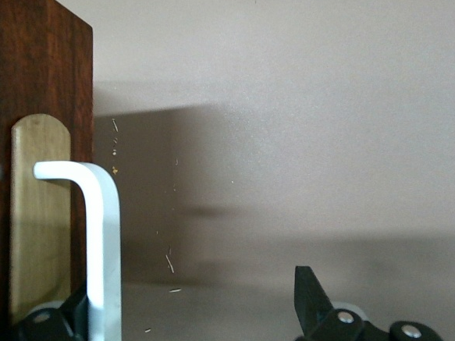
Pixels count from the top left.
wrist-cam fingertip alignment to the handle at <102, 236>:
left 37 mm and up 36 mm
